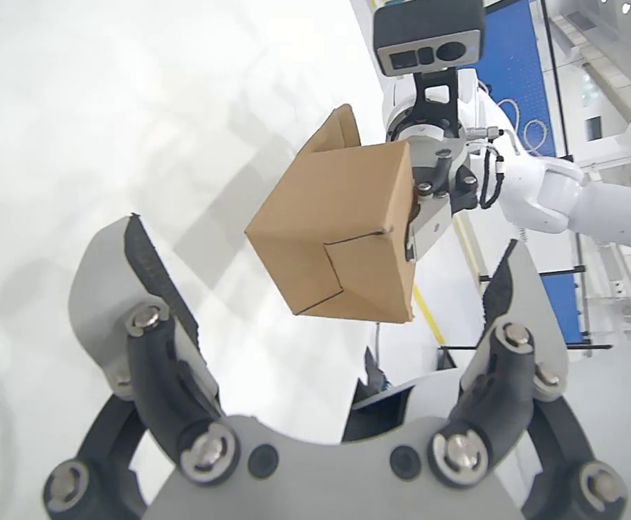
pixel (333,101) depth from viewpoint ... 47 centimetres
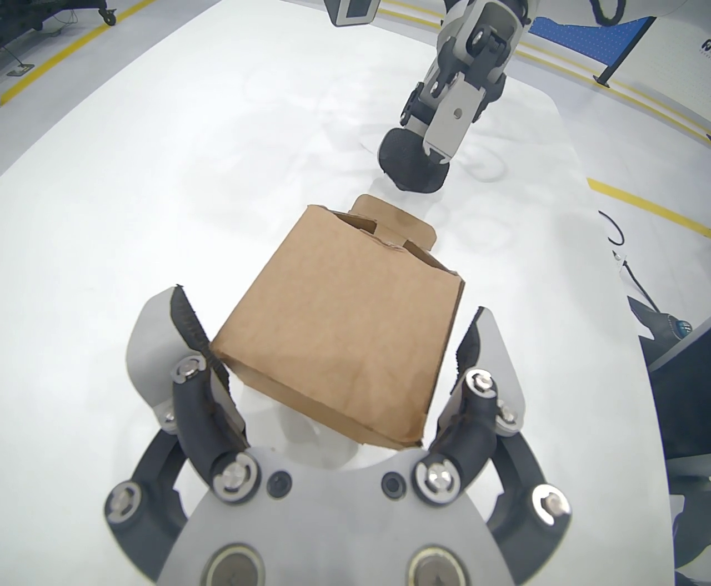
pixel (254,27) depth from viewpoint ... 37 centimetres
